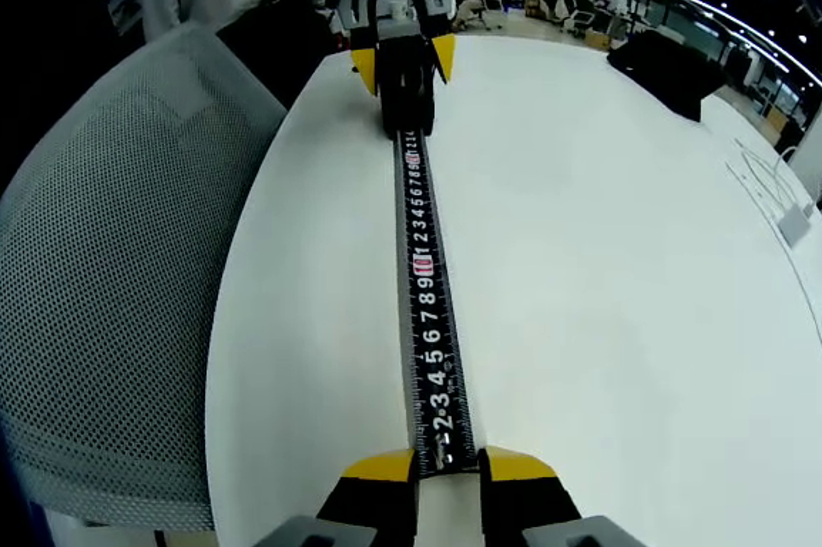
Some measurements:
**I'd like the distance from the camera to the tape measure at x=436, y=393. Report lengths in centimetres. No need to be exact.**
~13 centimetres

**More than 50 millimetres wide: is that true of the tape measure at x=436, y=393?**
no

